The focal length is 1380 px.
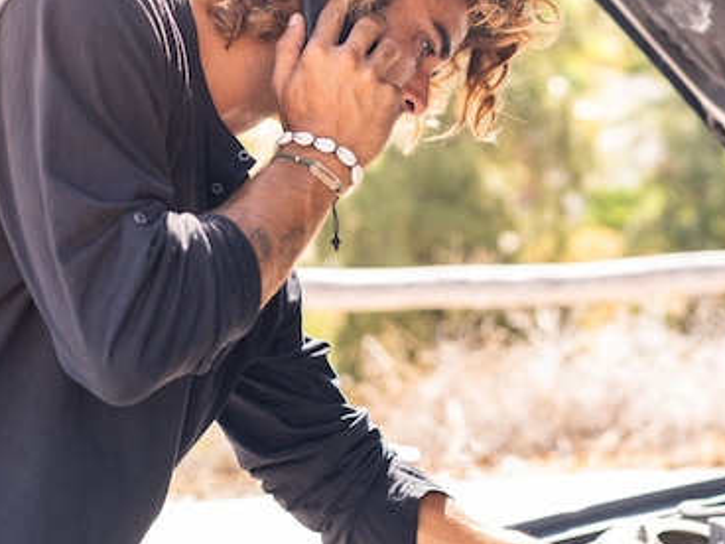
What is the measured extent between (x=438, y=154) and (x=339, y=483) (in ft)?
19.0

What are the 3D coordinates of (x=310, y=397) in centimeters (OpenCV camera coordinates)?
(-8, 20, 215)

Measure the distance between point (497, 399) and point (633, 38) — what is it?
13.7 feet

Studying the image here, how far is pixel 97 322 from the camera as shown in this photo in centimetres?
145

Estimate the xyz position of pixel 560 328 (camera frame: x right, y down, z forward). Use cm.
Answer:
(107, 30, 741)

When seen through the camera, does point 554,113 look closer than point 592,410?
No

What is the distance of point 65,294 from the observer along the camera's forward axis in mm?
1470

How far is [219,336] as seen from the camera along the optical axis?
151 cm

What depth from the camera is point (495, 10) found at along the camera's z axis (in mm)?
1984

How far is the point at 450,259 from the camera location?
7.76 meters

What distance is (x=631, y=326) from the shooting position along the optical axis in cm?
718

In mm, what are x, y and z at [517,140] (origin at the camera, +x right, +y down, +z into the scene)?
(966, -818, 8566)

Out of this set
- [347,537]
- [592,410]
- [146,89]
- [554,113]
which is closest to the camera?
[146,89]

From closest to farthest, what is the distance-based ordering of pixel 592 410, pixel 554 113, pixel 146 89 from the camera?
pixel 146 89 < pixel 592 410 < pixel 554 113

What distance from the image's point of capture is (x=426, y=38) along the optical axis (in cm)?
190

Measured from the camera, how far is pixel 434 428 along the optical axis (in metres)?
6.34

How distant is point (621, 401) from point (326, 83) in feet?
15.9

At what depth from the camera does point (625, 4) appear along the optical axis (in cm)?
226

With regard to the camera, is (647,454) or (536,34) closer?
(536,34)

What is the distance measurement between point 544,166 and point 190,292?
7.23 meters

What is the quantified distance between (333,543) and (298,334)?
13.1 inches

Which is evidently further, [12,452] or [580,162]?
[580,162]

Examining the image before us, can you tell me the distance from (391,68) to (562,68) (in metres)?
7.03
